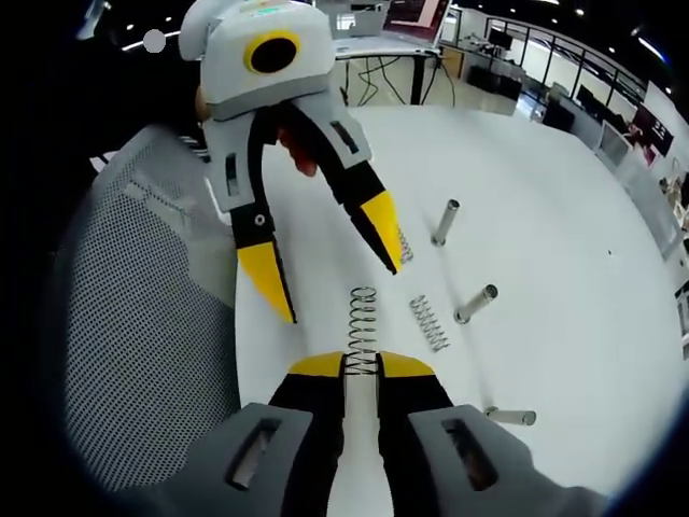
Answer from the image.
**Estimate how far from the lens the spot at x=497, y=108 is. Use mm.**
Around 2429 millimetres.

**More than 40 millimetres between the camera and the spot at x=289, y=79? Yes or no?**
yes

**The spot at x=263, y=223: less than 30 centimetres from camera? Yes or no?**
yes

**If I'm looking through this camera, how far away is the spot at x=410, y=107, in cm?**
Depth: 44.5 centimetres.

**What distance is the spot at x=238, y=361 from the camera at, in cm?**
Roughly 17.2 centimetres.

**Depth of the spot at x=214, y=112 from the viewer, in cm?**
I'd estimate 9.0 centimetres.

